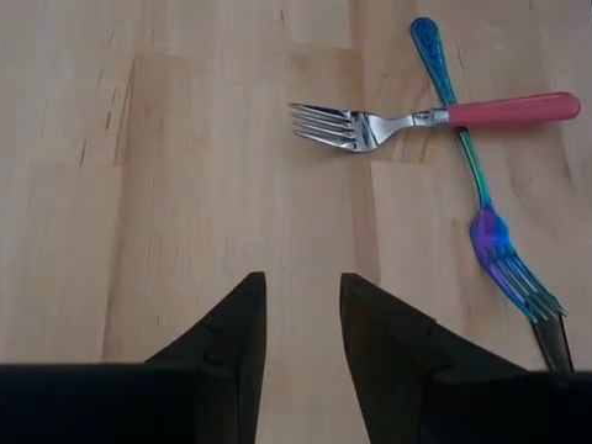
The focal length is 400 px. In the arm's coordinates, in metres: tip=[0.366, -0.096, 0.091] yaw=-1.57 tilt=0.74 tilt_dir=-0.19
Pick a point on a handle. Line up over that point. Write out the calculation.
Handle: at (553, 106)
Going straight down, the gripper lands at: (265, 334)
Offset right in the image ~ 0.178 m
Offset up in the image ~ 0.139 m
Image right, in the arm's axes = (cos(yaw), sin(yaw)) = (cos(-1.57), sin(-1.57)) = (0.001, -1.000)
Image up, in the arm's axes = (-sin(yaw), cos(yaw)) = (1.000, 0.001)
Move = offset right * image right + offset up * image up = 0.178 * (0.001, -1.000) + 0.139 * (1.000, 0.001) = (0.139, -0.178) m
Goal = tip + move = (0.366, -0.096) + (0.139, -0.178) = (0.505, -0.274) m
Distance to move = sqrt(0.139**2 + (-0.178)**2) = 0.226 m
Already lined up (within 0.02 m)? 0.226 >= 0.02, so no
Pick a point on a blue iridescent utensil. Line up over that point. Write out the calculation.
Blue iridescent utensil: at (523, 289)
Going straight down, the gripper lands at: (265, 334)
Offset right in the image ~ 0.140 m
Offset up in the image ~ 0.025 m
Image right, in the arm's axes = (cos(yaw), sin(yaw)) = (cos(-1.57), sin(-1.57)) = (0.001, -1.000)
Image up, in the arm's axes = (-sin(yaw), cos(yaw)) = (1.000, 0.001)
Move = offset right * image right + offset up * image up = 0.140 * (0.001, -1.000) + 0.025 * (1.000, 0.001) = (0.025, -0.140) m
Goal = tip + move = (0.366, -0.096) + (0.025, -0.140) = (0.391, -0.236) m
Distance to move = sqrt(0.025**2 + (-0.140)**2) = 0.142 m
Already lined up (within 0.02 m)? 0.142 >= 0.02, so no
